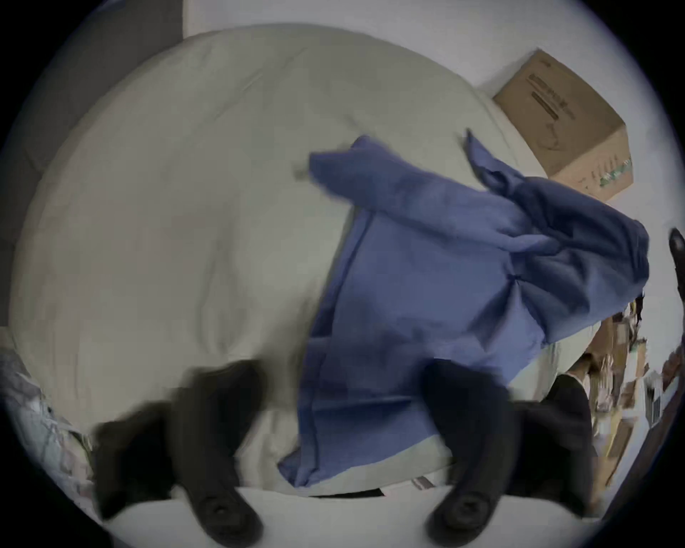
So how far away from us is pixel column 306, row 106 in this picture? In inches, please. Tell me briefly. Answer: About 5.7 inches from the camera.
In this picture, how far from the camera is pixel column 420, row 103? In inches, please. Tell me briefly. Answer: 7.8 inches or so.
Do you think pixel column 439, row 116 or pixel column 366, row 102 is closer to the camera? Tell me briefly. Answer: The closer one is pixel column 366, row 102.
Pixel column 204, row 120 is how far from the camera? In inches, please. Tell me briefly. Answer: It's roughly 4.8 inches from the lens.
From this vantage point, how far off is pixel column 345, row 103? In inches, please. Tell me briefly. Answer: Close to 6.2 inches.
